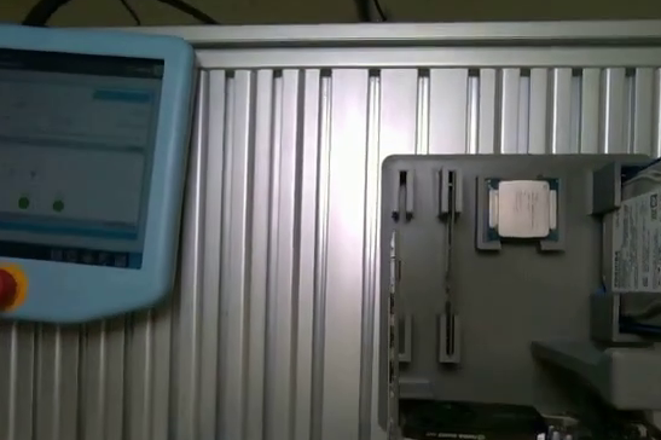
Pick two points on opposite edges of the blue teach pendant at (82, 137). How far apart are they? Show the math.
True size ≈ 22.6 cm
Edge pixels: (82, 30), (82, 320)
Size in pixels = 320 − 30 = 290 px
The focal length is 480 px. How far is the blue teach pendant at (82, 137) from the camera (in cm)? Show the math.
Depth = focal length × true size ÷ size in pixels = 480 × 22.6 ÷ 290 = 37.4 cm
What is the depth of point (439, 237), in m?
0.371
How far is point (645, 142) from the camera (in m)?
0.367
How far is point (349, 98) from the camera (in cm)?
38.5
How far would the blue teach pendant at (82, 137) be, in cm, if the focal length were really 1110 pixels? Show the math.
Depth = focal length × true size ÷ size in pixels = 1110 × 22.6 ÷ 290 = 86.5 cm
